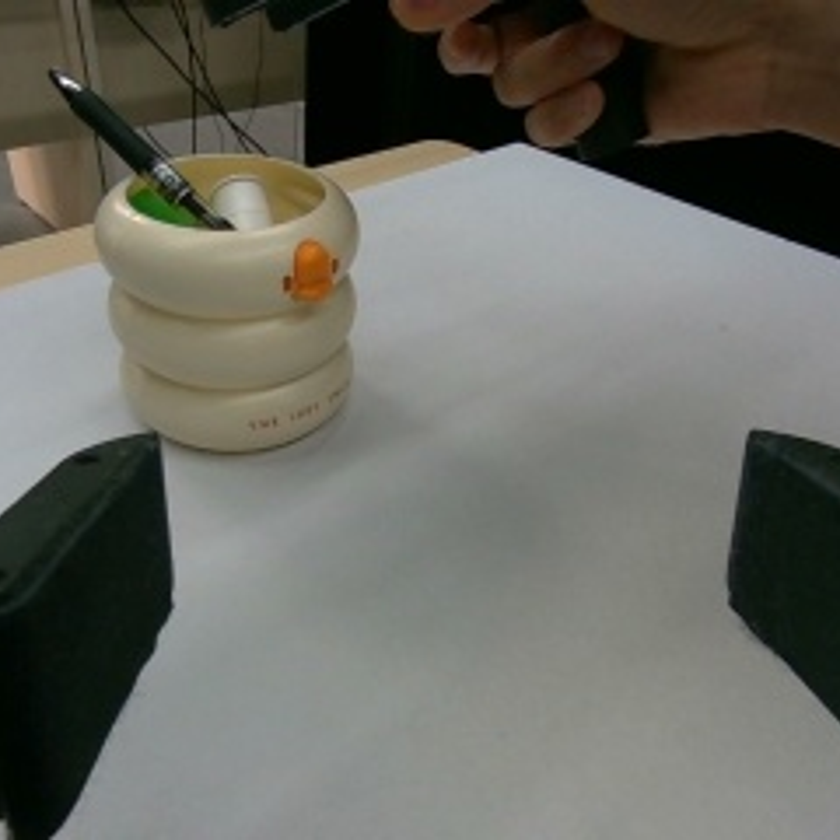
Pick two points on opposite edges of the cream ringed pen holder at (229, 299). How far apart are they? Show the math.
Physical size ≈ 12.9 cm
Opposite edges: (227, 155), (227, 449)
Size in pixels = 449 − 155 = 294 px
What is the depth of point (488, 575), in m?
0.280
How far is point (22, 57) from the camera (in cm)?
154.2
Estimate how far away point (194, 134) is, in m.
1.765
